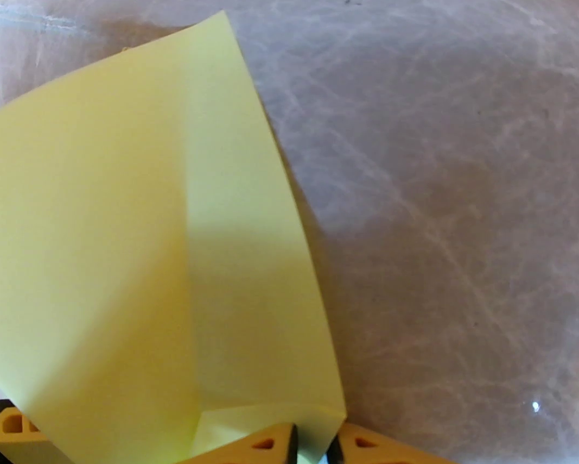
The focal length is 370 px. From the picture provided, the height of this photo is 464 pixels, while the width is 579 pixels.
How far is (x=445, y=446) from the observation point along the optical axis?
7.6 centimetres

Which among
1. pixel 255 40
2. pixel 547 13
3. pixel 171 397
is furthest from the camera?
pixel 171 397

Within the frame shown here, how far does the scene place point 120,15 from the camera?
9.3 centimetres

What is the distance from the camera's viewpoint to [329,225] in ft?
0.259

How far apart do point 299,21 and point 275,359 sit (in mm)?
82

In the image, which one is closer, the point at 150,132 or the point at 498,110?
the point at 498,110

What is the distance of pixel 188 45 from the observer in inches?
3.32

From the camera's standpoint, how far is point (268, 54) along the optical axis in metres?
0.078

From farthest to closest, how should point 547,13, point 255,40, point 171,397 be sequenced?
point 171,397 → point 255,40 → point 547,13

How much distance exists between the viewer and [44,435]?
83mm

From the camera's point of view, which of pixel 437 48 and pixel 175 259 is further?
pixel 175 259

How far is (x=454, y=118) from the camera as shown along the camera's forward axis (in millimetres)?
65

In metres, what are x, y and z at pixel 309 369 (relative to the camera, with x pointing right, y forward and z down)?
(0.005, 0.086, 0.034)

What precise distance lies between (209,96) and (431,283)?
6.8 centimetres

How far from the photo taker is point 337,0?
0.069 meters

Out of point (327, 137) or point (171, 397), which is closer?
point (327, 137)

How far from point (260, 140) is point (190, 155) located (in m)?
0.020

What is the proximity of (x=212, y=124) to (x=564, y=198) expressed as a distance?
8.2 cm

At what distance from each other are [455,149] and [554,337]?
0.048 metres

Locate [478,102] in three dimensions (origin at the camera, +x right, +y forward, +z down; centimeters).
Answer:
(3.8, 6.3, -2.6)

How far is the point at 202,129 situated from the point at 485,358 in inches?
3.42

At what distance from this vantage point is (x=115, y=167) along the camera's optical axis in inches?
3.72

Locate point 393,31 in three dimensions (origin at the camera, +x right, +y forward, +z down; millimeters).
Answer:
(21, 66, -43)
